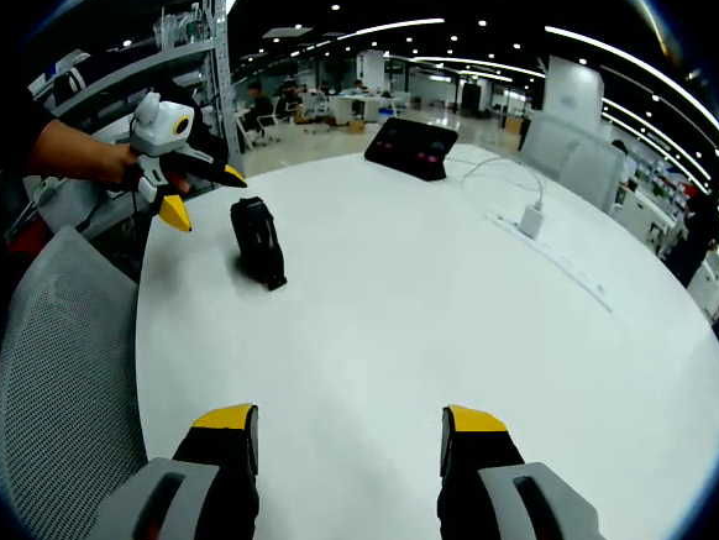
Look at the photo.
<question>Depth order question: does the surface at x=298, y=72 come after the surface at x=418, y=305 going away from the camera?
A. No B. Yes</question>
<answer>B</answer>
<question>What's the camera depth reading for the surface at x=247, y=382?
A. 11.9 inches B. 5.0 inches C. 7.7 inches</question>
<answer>C</answer>
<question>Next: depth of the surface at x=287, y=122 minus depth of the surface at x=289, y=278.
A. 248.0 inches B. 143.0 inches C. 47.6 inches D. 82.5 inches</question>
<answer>B</answer>
